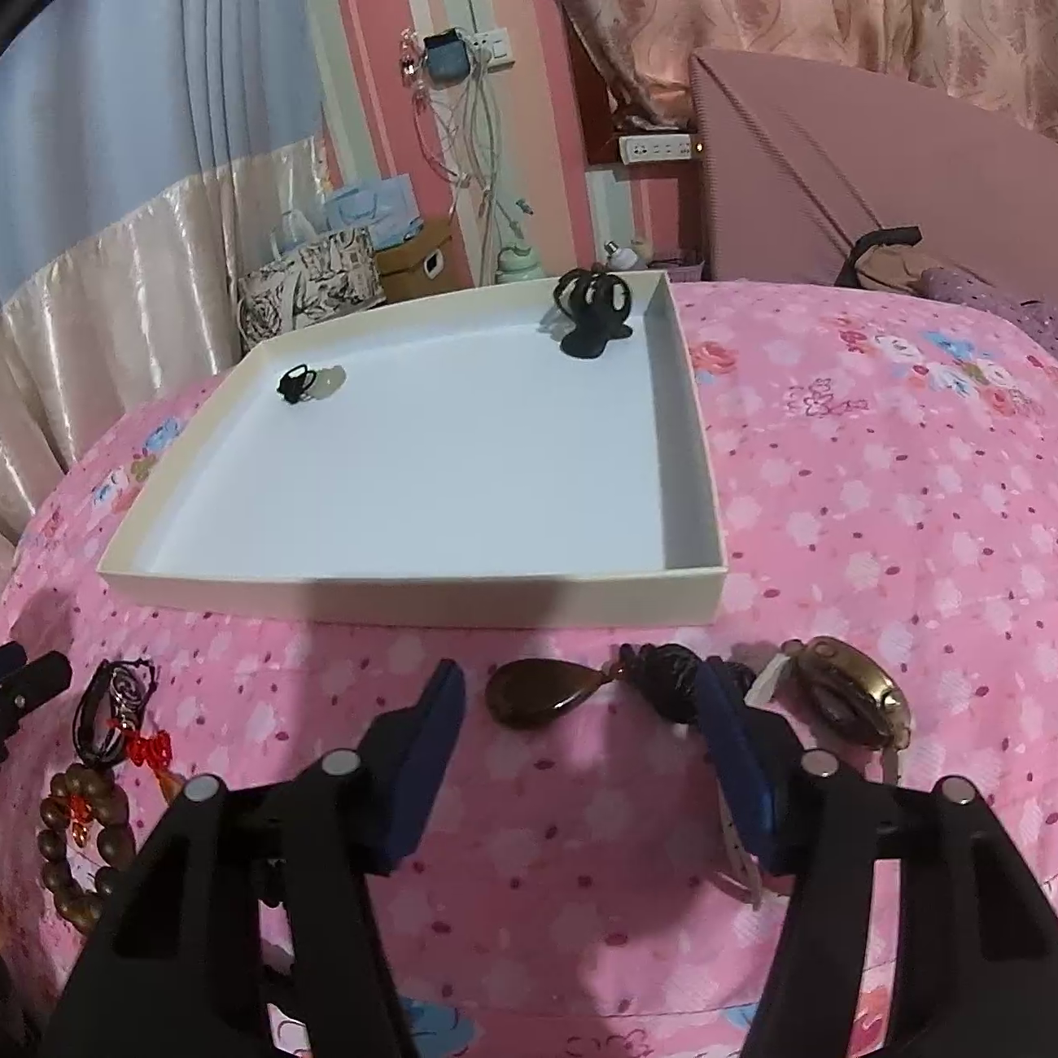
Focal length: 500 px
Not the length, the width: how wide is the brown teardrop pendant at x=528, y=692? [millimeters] Around 21 millimeters across.
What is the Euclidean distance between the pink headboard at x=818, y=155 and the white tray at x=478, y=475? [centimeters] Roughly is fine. Looks like 99 centimeters.
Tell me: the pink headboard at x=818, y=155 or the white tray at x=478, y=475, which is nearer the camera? Looks like the white tray.
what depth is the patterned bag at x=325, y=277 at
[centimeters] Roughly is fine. 63 centimeters.
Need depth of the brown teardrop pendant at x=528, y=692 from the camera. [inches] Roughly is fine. The brown teardrop pendant at x=528, y=692 sits about 6 inches away.
